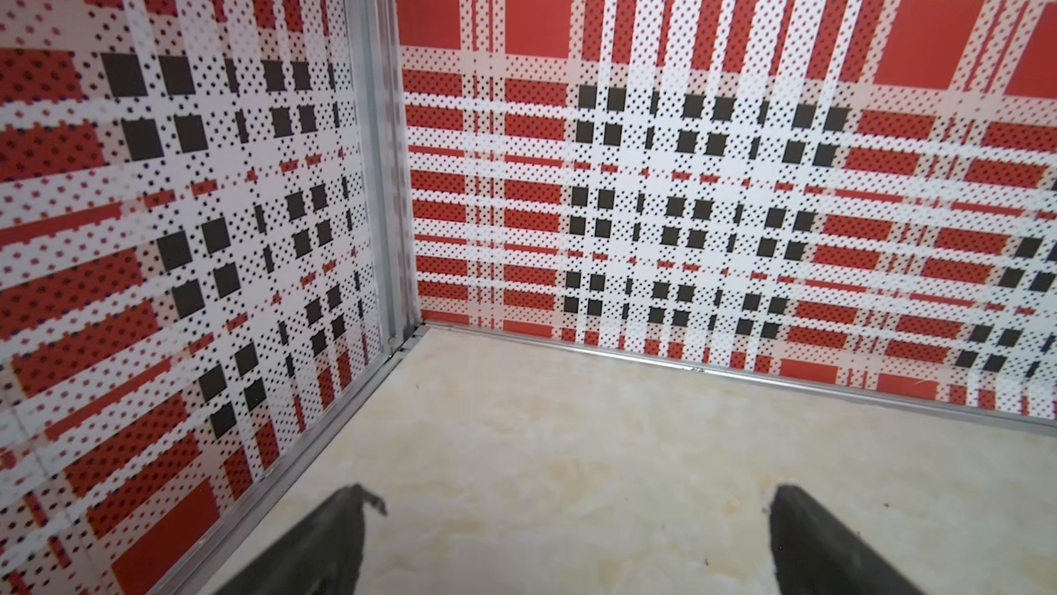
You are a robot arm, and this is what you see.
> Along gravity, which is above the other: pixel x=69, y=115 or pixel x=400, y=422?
Pixel x=69, y=115.
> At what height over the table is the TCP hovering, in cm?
19.8 cm.
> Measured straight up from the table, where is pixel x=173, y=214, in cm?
19.7 cm.
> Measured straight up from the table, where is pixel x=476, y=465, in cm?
0.0 cm.
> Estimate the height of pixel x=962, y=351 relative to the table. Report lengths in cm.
3.4 cm.
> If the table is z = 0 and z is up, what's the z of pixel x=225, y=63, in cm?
28.6 cm.
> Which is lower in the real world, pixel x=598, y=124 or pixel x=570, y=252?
Pixel x=570, y=252.
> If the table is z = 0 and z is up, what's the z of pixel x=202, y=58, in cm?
28.8 cm.
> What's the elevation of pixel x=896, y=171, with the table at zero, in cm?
21.7 cm.
